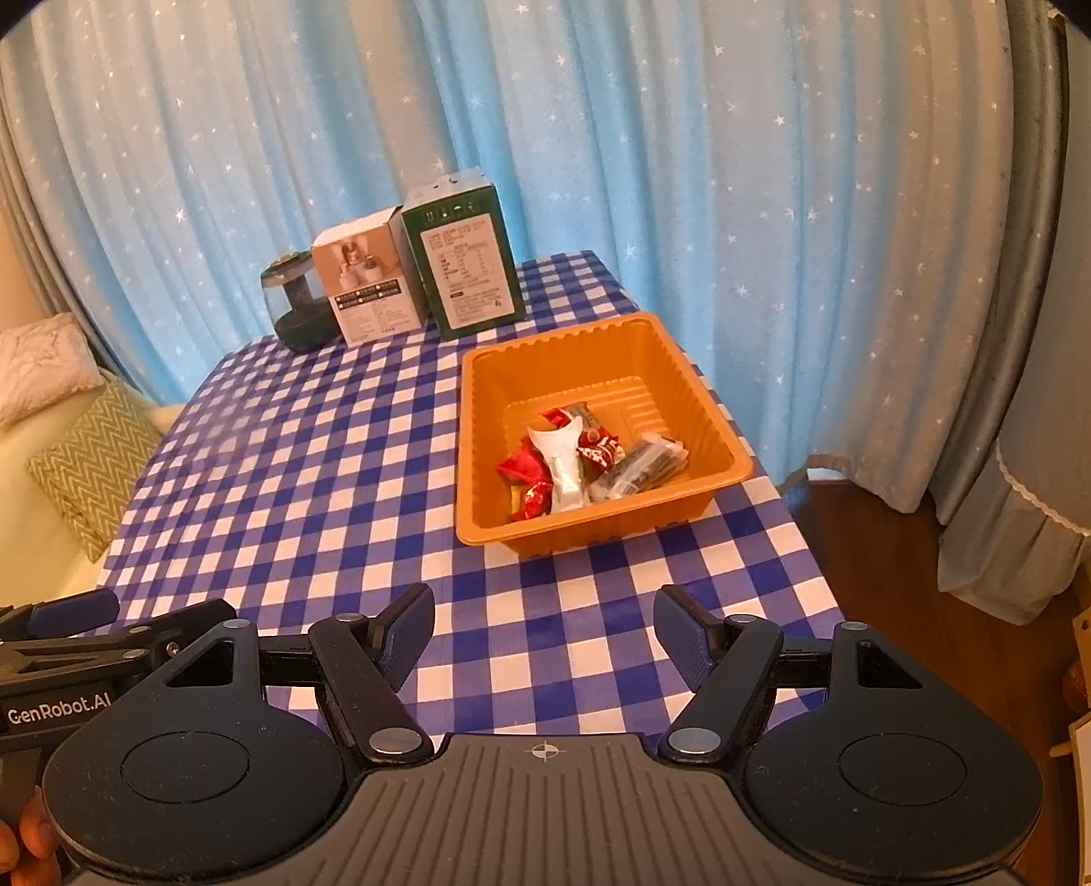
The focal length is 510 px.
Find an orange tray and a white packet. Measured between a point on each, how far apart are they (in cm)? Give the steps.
Orange tray: pixel (622, 364), depth ~ 55.2 cm
White packet: pixel (558, 444), depth ~ 44.1 cm
Difference across the image ~ 12.1 cm
Depth difference = 55.2 - 44.1 = 11.1 cm
Distance = sqrt(difference across the image**2 + depth difference**2) = sqrt(12.1**2 + 11.1**2) = 16.4 cm
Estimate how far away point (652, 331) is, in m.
0.516
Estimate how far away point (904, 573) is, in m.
1.081
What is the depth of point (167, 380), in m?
1.307
